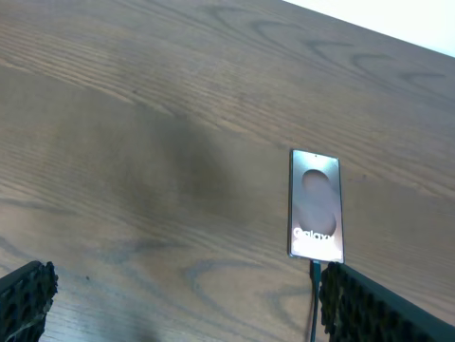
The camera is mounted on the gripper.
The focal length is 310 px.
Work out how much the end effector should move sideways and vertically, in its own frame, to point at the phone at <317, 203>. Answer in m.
0.183 right / 0.164 down
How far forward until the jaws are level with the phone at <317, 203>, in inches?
12.0
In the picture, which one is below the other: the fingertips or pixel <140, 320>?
pixel <140, 320>
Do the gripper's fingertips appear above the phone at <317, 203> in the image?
no
